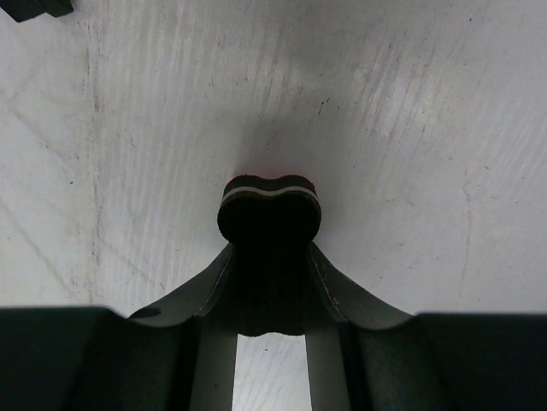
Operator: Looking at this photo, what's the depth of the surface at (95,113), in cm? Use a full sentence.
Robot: The distance between the lens and the surface at (95,113) is 14.4cm.
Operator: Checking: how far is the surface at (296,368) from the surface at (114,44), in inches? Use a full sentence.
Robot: Taking depth into account, the surface at (296,368) and the surface at (114,44) are 7.3in apart.
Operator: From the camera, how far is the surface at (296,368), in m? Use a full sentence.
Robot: From the lens, the surface at (296,368) is about 0.193m away.
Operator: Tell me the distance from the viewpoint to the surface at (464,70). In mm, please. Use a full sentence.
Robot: The distance from the camera to the surface at (464,70) is 121mm.
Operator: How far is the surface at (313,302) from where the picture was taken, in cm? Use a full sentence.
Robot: In this image, the depth of the surface at (313,302) is roughly 9.5cm.
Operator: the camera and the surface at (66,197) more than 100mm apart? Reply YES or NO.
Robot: YES
